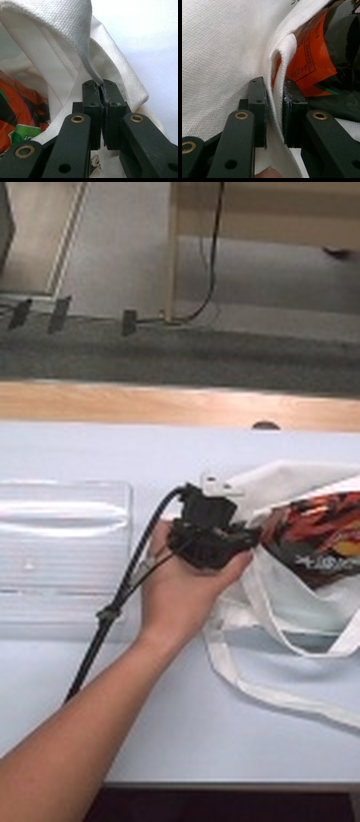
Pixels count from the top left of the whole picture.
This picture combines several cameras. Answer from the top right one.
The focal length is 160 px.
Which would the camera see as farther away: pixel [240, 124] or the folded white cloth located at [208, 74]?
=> The folded white cloth located at [208, 74].
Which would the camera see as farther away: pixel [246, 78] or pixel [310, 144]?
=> Pixel [246, 78].
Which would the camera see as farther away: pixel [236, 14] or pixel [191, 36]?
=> Pixel [236, 14].
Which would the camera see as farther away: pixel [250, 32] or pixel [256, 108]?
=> Pixel [250, 32].
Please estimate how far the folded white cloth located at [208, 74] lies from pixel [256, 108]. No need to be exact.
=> 4 cm.
